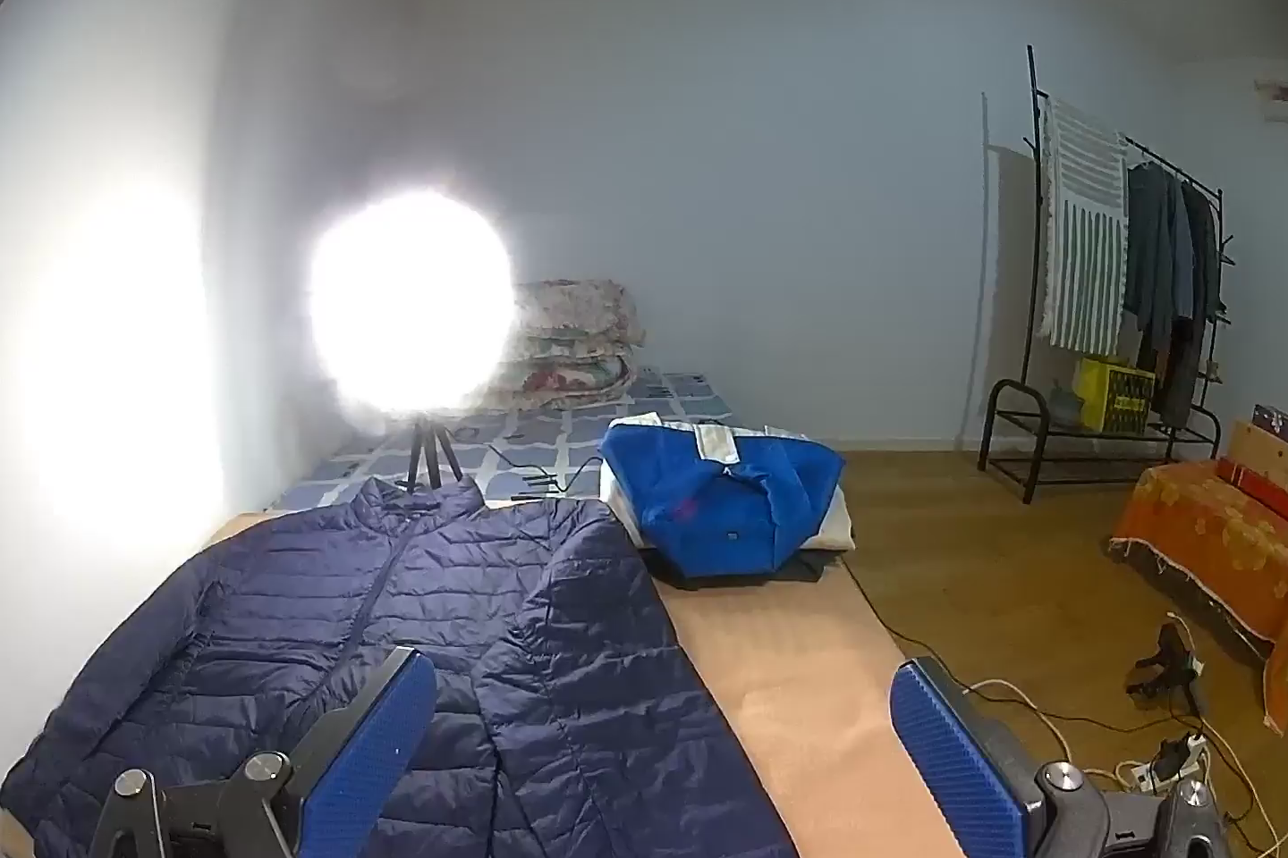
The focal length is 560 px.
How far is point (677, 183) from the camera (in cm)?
164.7
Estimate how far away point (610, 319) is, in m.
1.414
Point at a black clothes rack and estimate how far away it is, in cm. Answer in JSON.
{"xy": [1020, 385], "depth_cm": 171.4}
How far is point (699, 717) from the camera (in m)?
0.443
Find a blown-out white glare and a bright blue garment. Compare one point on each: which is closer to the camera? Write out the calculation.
Blown-out white glare: at (413, 305), depth: about 81.4 cm
Bright blue garment: at (716, 518), depth: about 64.6 cm
Compare the depths: 64.6 < 81.4
Answer: bright blue garment
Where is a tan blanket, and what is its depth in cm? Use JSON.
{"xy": [800, 663], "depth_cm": 52.2}
